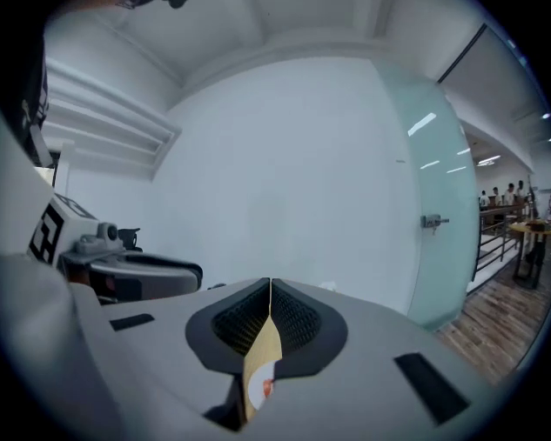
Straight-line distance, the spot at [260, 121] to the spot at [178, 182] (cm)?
Straight line: 89.8 centimeters.
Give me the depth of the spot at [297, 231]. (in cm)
Approximately 79.9 centimeters.
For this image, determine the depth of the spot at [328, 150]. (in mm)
730 millimeters, roughly.
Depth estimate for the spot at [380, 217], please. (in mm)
Roughly 679 millimeters from the viewpoint.
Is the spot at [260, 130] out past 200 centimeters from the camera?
No.
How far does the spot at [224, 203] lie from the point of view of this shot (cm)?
Depth: 91.1 centimeters.
